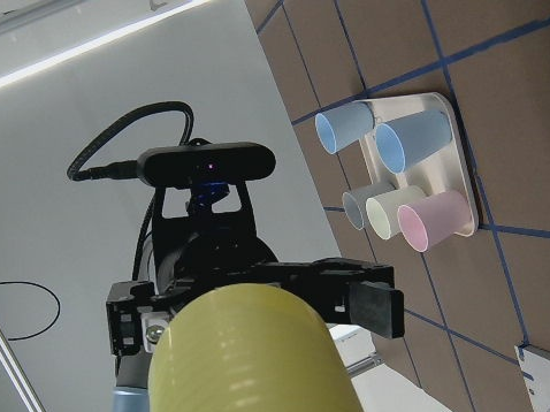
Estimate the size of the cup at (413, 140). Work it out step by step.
Real span ≈ 10.2 cm
Endpoints: (379, 151), (450, 130)
Span in pixels = √((450 − 379)² + (151 − 130)²) = 74 px
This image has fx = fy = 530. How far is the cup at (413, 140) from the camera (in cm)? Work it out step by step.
Distance = focal length × real span ÷ span in pixels = 530 × 10.2 ÷ 74 = 73.1 cm
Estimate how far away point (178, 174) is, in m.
0.33
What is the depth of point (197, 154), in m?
0.33
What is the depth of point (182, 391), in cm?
14.9
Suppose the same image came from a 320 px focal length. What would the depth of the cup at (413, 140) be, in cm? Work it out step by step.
Distance = focal length × real span ÷ span in pixels = 320 × 10.2 ÷ 74 = 44.1 cm
